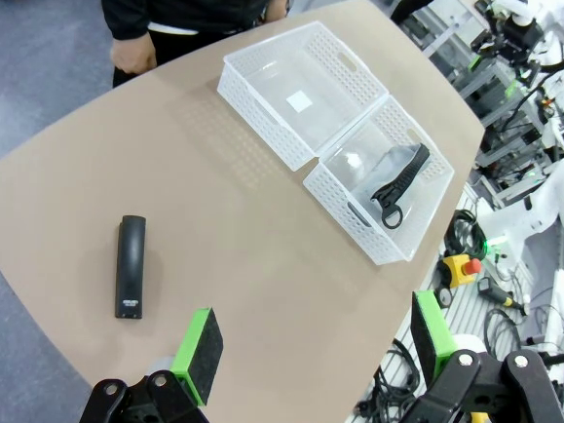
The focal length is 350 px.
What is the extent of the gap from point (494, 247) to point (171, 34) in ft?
3.415

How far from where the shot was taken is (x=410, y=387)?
2.244 feet

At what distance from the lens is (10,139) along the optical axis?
1189mm

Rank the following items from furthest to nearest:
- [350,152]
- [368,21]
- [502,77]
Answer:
1. [502,77]
2. [368,21]
3. [350,152]

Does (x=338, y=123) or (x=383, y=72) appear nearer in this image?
(x=338, y=123)

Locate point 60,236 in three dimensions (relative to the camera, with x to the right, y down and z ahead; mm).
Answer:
(-273, 31, 377)

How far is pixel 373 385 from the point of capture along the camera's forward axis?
2.051ft

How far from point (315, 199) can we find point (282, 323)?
210 mm

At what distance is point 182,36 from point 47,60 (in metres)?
1.237

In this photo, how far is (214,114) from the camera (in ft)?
1.798

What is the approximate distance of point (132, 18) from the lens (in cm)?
54.7

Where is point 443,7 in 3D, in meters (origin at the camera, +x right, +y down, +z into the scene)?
(1.505, -1.888, 2.653)

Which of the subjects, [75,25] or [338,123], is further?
[75,25]

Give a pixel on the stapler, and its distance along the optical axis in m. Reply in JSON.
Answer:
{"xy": [131, 265], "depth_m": 0.360}

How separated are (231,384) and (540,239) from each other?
3.342m

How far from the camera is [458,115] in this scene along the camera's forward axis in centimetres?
95.7

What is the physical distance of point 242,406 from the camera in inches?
15.81

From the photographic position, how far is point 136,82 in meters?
0.502
